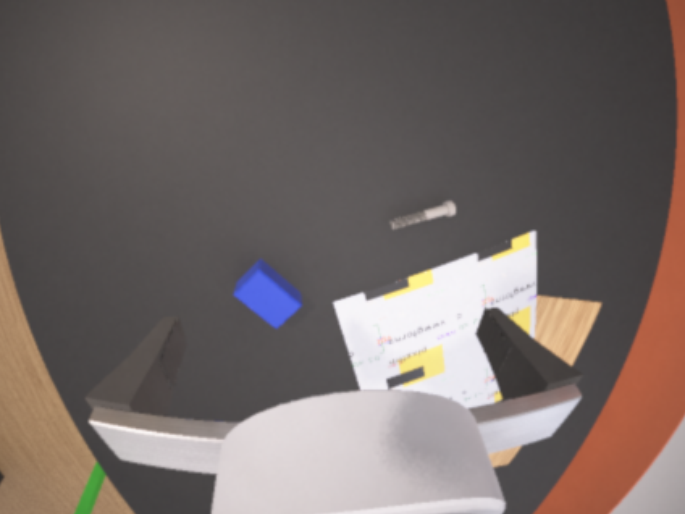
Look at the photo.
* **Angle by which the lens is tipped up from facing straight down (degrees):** 22
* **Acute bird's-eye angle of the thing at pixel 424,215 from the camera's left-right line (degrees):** 13
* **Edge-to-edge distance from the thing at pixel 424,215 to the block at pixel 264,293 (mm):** 92
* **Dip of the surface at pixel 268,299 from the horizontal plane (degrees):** 0
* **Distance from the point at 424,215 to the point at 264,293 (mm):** 140
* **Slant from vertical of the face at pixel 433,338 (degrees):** 90
